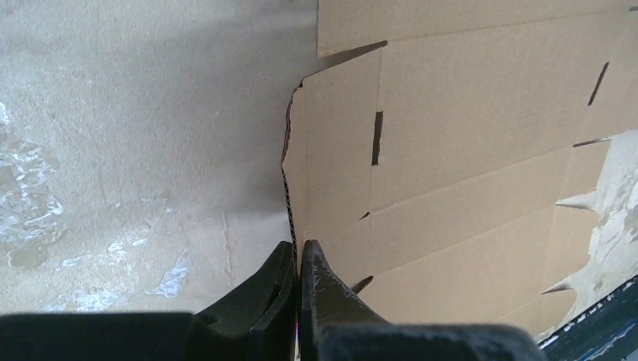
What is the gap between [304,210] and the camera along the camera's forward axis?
195 mm

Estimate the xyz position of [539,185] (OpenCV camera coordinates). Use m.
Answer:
(0.163, 0.004, 0.270)

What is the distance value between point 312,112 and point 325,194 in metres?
0.04

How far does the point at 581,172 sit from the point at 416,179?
0.16 m

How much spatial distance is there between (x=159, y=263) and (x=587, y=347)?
0.44 meters

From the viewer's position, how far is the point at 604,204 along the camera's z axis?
1.052ft

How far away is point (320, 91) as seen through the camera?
0.592 ft

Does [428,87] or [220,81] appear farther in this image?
[428,87]

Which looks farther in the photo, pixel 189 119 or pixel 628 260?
pixel 628 260

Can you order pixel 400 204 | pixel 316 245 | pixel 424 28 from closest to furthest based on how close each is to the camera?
pixel 316 245 < pixel 424 28 < pixel 400 204

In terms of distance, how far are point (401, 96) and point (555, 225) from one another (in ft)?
0.65

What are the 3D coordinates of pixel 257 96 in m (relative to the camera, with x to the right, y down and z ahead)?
(-0.029, -0.040, 0.176)

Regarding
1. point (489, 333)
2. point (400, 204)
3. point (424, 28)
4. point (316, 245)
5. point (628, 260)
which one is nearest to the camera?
point (489, 333)

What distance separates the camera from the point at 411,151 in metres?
0.21

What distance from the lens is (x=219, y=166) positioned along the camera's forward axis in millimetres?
179

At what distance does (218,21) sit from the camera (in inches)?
6.29

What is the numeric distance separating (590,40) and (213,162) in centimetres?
24.4

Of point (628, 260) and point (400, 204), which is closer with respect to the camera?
point (400, 204)

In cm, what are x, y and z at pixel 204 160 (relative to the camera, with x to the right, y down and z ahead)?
(-5.5, -0.9, 17.6)

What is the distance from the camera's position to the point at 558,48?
0.23 meters

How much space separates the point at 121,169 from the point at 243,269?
81 millimetres

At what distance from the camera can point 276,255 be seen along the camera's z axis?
12.1cm

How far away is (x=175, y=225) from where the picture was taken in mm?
180
